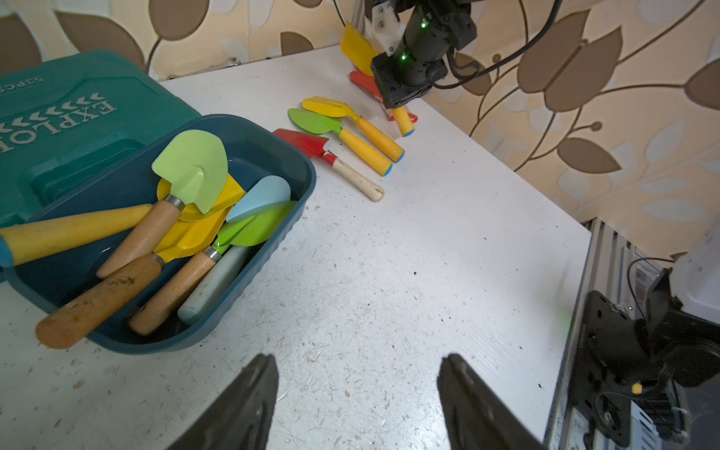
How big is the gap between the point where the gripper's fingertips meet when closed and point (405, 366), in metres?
0.216

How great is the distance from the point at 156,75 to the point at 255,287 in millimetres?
408

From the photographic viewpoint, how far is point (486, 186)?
0.501m

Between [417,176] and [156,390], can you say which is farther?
[417,176]

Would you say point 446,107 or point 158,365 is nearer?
point 158,365

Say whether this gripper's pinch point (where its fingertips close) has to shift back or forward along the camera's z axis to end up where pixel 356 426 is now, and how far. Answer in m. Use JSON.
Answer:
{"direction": "forward", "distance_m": 0.145}

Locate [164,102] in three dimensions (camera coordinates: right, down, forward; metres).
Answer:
(-0.243, -0.142, 0.313)

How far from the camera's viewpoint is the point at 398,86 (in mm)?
366

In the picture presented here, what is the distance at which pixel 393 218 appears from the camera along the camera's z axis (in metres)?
0.391

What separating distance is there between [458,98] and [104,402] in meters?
0.762

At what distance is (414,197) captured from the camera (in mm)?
430

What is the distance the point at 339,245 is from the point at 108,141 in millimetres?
274

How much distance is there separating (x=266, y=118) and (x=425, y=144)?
1.017 feet

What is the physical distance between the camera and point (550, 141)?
1.804ft

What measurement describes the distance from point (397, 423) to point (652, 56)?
639 mm

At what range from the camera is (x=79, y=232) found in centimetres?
20.0

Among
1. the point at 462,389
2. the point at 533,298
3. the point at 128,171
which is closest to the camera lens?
the point at 462,389

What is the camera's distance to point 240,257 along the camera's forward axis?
26.2cm

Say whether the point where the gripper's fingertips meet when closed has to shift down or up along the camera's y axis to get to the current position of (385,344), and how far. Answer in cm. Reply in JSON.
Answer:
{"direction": "down", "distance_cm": 7.9}

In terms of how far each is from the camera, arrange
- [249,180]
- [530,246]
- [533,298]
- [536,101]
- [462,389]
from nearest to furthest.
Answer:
1. [462,389]
2. [249,180]
3. [533,298]
4. [530,246]
5. [536,101]

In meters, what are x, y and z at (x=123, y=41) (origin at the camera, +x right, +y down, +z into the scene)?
(-0.351, -0.254, 0.373)

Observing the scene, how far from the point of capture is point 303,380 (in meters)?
0.249

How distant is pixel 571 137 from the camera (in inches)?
20.59

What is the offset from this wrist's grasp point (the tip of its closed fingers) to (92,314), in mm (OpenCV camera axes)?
(-174, 5, 68)

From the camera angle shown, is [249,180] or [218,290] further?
[249,180]

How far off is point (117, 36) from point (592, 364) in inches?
31.19

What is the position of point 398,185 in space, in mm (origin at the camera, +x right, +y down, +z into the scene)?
(68, -63, 435)
